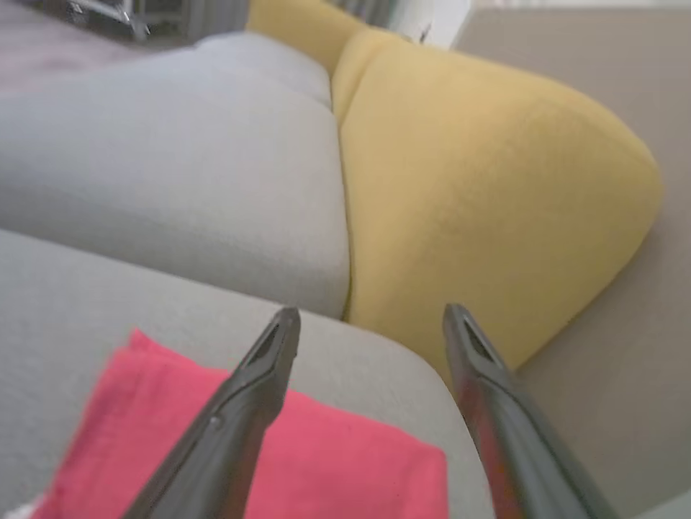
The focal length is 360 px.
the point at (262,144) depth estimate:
724 mm
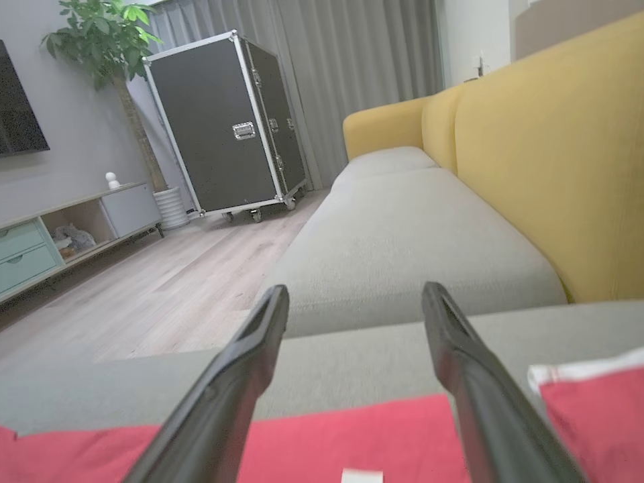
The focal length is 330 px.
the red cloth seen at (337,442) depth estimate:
221 mm
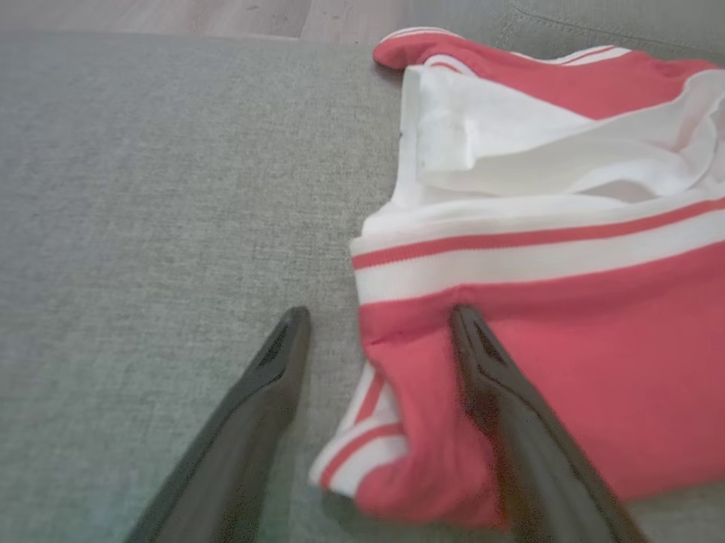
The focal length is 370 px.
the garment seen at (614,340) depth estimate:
91 mm
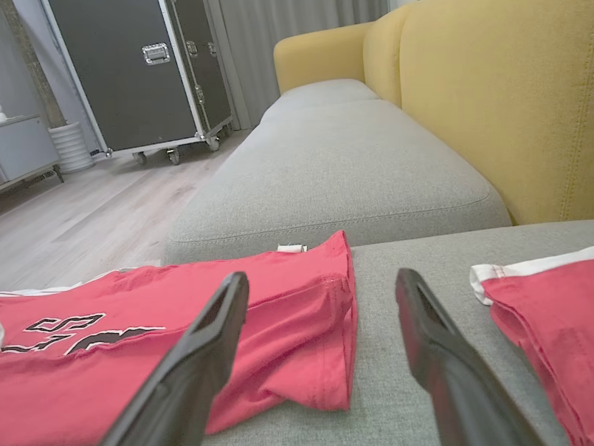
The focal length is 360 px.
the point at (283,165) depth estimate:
716 mm
